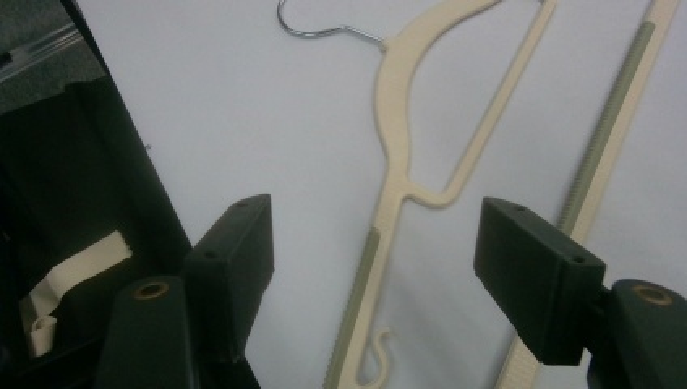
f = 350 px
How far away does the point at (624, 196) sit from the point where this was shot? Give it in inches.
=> 6.5 in
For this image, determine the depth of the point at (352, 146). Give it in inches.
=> 7.4 in
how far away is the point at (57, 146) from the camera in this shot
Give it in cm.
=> 29.9 cm
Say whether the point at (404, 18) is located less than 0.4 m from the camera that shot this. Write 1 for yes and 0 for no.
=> 1
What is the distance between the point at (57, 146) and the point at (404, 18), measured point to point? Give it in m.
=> 0.301 m
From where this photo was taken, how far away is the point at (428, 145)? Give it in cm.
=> 18.4 cm
